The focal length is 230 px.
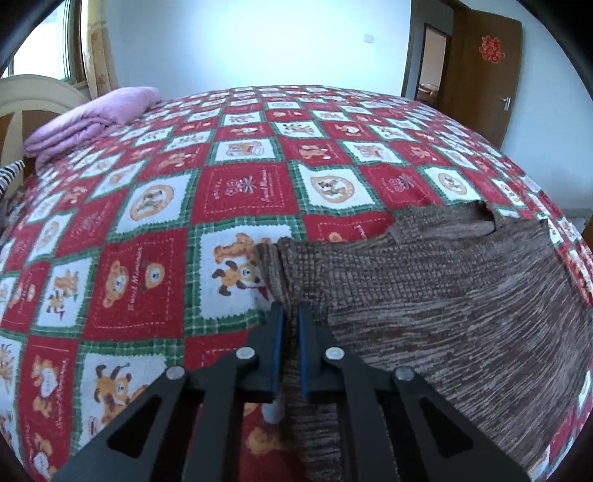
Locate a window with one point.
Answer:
(45, 56)

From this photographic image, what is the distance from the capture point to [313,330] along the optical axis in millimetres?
88

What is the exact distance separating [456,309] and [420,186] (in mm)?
180

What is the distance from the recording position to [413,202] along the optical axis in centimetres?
22.5

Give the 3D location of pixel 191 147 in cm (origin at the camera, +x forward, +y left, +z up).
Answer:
(28.9, 14.6, 15.6)

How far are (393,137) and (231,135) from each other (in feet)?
0.965

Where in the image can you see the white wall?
[259, 41]

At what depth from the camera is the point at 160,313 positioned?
0.127 meters

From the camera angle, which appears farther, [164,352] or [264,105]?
[264,105]

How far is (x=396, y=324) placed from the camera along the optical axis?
0.376ft

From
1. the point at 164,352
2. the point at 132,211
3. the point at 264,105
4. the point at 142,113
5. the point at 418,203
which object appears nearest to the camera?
the point at 164,352

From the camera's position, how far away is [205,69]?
1212 millimetres

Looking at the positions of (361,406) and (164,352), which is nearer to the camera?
(361,406)

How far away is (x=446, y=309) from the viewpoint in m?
0.123

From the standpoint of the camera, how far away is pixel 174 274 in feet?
0.483

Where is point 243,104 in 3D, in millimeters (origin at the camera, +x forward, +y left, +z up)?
(501, 122, 393)

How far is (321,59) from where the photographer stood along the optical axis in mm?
1330

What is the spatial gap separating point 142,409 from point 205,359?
2.75 inches

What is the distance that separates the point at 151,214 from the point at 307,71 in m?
1.891
